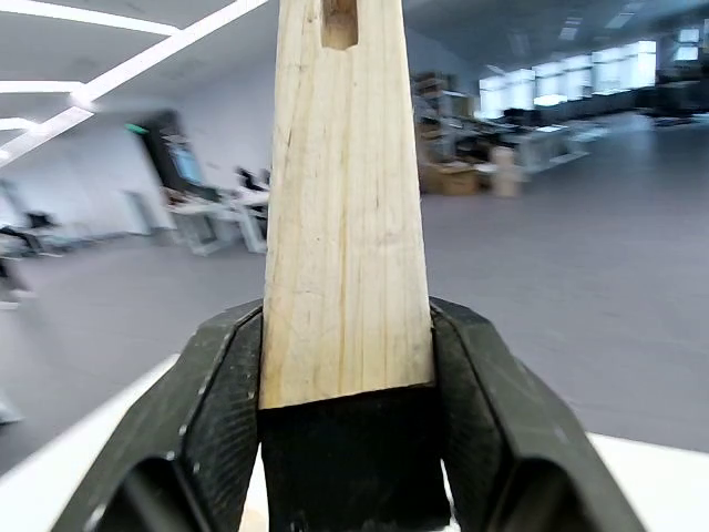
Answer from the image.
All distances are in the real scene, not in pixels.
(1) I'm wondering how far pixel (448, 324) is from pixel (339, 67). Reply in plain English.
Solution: 3 inches or so.
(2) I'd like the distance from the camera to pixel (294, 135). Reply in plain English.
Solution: Depth: 4 inches.
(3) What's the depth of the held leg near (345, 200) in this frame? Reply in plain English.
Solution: 3 inches from the camera.
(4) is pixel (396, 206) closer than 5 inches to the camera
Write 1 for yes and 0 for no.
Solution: 1
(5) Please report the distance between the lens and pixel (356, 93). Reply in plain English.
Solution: It's 4 inches away.
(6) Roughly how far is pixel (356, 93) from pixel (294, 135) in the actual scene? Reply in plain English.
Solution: That's roughly 1 inch.
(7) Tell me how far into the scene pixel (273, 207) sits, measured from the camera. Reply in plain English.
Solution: 4 inches.
